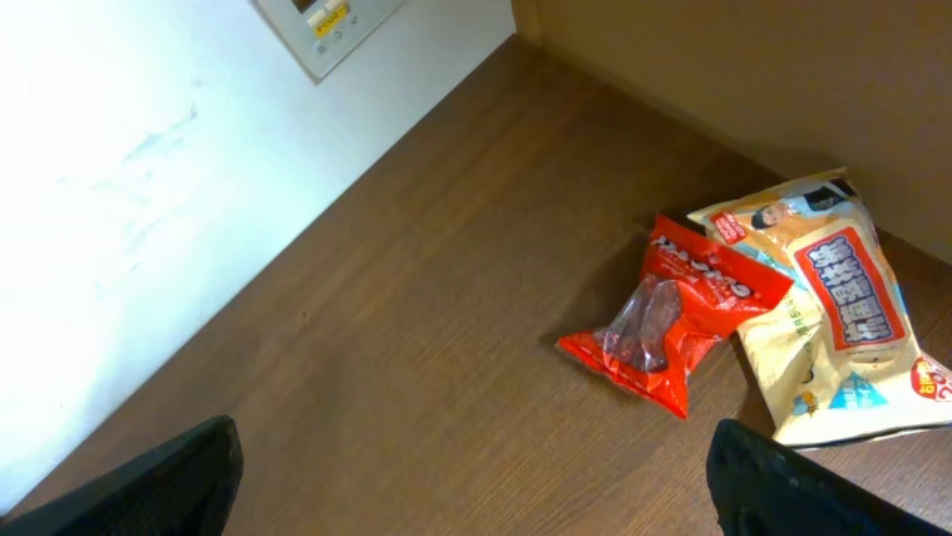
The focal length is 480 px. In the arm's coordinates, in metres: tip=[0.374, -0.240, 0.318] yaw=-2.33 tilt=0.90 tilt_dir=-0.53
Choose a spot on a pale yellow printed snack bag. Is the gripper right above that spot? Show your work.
Pale yellow printed snack bag: pixel (826, 304)
Where the gripper would land: (584, 482)
Error right in the picture ~ 0.186 m
Error up in the picture ~ 0.117 m
Picture right, in the arm's axes = (cos(yaw), sin(yaw)) = (cos(-2.33), sin(-2.33)) = (-0.688, -0.725)
Picture up, in the arm's axes = (-sin(yaw), cos(yaw)) = (0.725, -0.688)
Move = error right * picture right + error up * picture up = 0.186 * (-0.688, -0.725) + 0.117 * (0.725, -0.688) = (-0.043, -0.215) m
New position = tip + move = (0.374, -0.240) + (-0.043, -0.215) = (0.331, -0.455) m
Length of the move = sqrt((-0.043)**2 + (-0.215)**2) = 0.219 m
Lined up (within 0.02 m)? 0.219 >= 0.02, so no
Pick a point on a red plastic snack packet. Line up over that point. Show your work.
Red plastic snack packet: pixel (671, 322)
Where the gripper would land: (584, 482)
Error right in the picture ~ 0.076 m
Error up in the picture ~ 0.108 m
Picture right, in the arm's axes = (cos(yaw), sin(yaw)) = (cos(-2.33), sin(-2.33)) = (-0.688, -0.725)
Picture up, in the arm's axes = (-sin(yaw), cos(yaw)) = (0.725, -0.688)
Move = error right * picture right + error up * picture up = 0.076 * (-0.688, -0.725) + 0.108 * (0.725, -0.688) = (0.026, -0.129) m
New position = tip + move = (0.374, -0.240) + (0.026, -0.129) = (0.400, -0.369) m
Length of the move = sqrt(0.026**2 + (-0.129)**2) = 0.132 m
Lined up already (within 0.02 m)? 0.132 >= 0.02, so no
